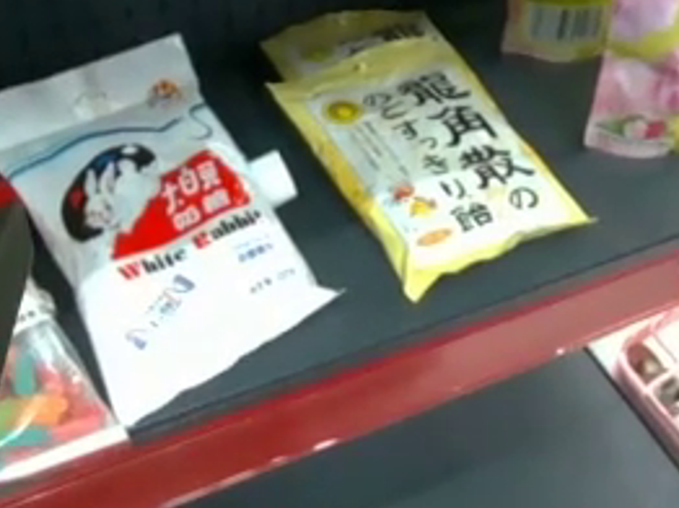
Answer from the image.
### The yellow lozenge bag @ 436,169 stays put; if you carried the white candy bag @ 112,151 there, would you move it right or left across the image?
(A) right
(B) left
A

### Please say whether the white candy bag @ 112,151 is narrow enough for gripper fingers that open to 220 mm.
(A) No
(B) Yes
B

